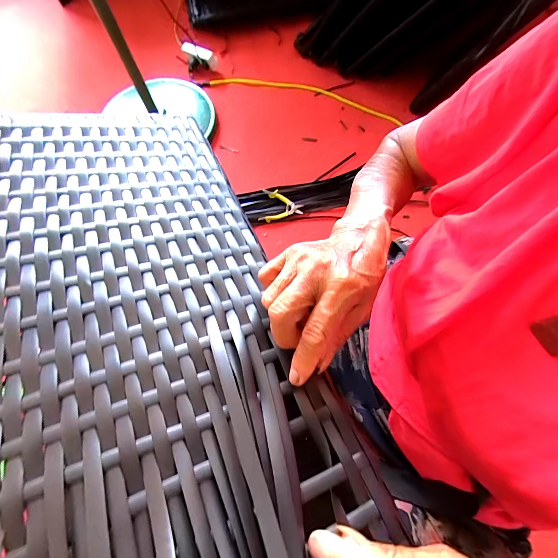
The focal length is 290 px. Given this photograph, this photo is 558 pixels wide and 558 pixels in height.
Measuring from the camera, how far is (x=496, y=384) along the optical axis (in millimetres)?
214

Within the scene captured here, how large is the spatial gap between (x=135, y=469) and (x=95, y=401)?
0.157 ft

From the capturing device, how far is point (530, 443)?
0.653ft

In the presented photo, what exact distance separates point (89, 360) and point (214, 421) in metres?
0.094

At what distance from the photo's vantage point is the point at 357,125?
102.6cm

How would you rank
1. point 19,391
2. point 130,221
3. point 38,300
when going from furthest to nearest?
point 130,221 → point 38,300 → point 19,391

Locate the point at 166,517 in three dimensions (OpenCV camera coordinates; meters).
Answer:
(-0.061, 0.129, 0.157)

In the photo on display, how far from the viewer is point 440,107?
0.285 m

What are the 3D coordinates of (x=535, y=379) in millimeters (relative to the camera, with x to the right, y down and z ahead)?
(174, 68, 196)

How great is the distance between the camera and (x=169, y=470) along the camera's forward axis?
16.9cm

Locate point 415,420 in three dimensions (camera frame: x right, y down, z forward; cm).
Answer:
(14.4, 15.0, 30.6)

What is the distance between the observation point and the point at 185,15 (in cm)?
101.3

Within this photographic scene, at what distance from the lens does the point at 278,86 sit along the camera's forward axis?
1010mm

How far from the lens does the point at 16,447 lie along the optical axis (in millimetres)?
160

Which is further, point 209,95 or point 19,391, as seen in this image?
point 209,95

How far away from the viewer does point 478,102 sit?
0.804ft

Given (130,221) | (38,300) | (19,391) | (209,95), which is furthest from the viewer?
(209,95)

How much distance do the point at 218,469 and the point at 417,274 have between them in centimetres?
22.4

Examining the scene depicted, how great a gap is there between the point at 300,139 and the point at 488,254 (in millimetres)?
923

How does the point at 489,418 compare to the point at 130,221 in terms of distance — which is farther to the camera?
the point at 130,221

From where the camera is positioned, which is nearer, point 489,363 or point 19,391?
point 19,391

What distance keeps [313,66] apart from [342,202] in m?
0.560

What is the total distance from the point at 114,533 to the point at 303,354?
13.8cm
